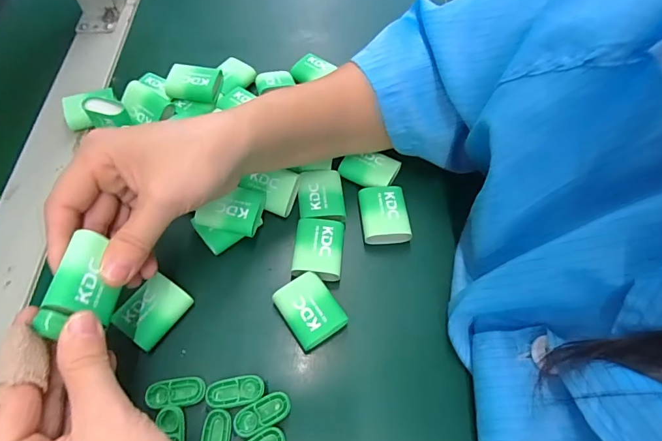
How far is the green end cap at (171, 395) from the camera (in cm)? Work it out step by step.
Edges: (144, 396), (206, 389)
Actual size ≈ 3.7 cm
Size in pixels = √((206 − 144)² + (396 − 389)²) = 62 px
Focal length ≈ 400 px
Distance = focal length × actual size / size in pixels = 400 × 3.7 / 62 = 23.9 cm
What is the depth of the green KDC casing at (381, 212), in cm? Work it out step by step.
Edges: (385, 186), (385, 245)
Actual size ≈ 4.4 cm
Size in pixels = 245 − 186 = 59 px
Distance = focal length × actual size / size in pixels = 400 × 4.4 / 59 = 29.8 cm
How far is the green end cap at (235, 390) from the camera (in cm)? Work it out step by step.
Edges: (204, 399), (265, 387)
Actual size ≈ 3.7 cm
Size in pixels = √((265 − 204)² + (399 − 387)²) = 62 px
Distance = focal length × actual size / size in pixels = 400 × 3.7 / 62 = 23.9 cm
